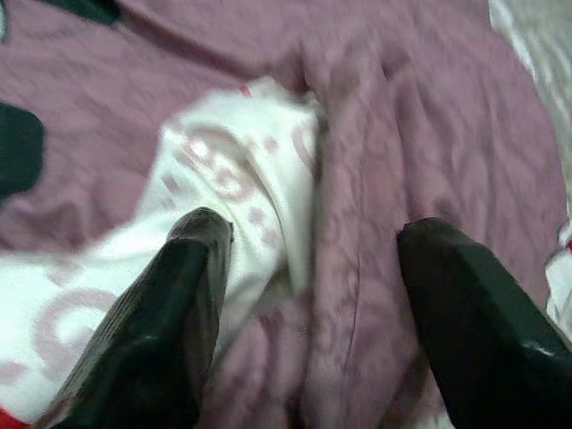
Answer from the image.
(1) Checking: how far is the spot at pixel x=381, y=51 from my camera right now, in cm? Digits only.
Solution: 14.2
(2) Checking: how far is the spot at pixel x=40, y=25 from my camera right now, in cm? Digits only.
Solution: 19.9
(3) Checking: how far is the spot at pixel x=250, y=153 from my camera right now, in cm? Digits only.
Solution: 11.9
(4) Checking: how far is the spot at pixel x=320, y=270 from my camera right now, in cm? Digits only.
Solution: 8.9
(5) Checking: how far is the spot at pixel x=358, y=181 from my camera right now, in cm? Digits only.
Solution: 10.2
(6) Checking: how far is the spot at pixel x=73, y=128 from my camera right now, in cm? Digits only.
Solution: 16.8
